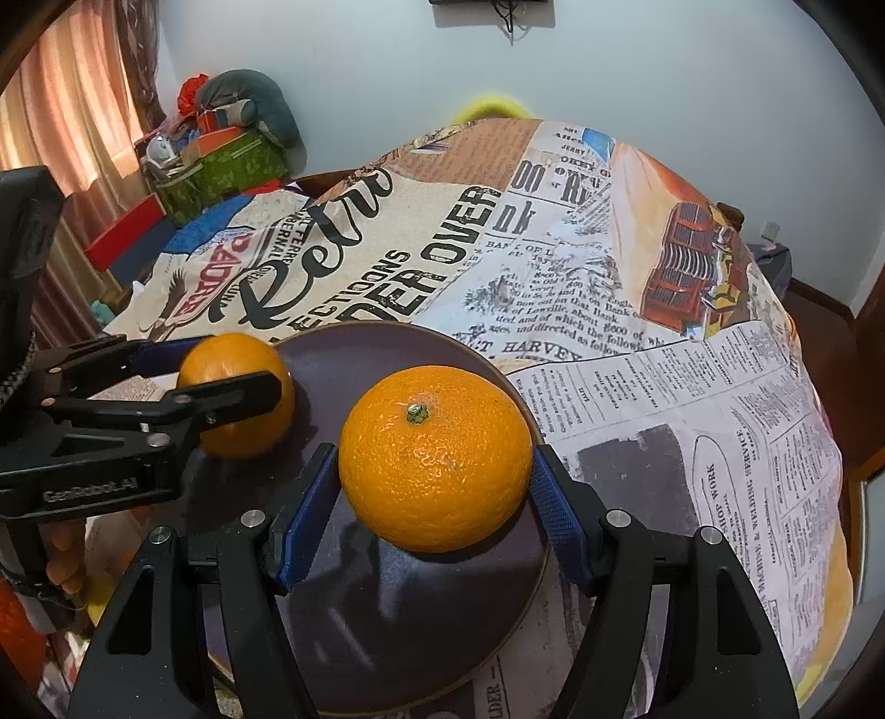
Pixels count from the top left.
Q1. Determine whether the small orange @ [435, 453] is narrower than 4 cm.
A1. No.

